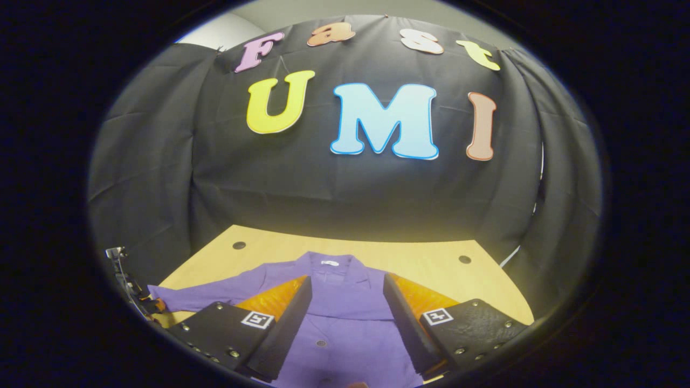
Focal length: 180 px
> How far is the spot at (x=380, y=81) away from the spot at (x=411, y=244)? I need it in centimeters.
66 cm
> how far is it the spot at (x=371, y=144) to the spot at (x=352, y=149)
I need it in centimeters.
6 cm
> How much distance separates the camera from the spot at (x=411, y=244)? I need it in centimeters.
57 cm
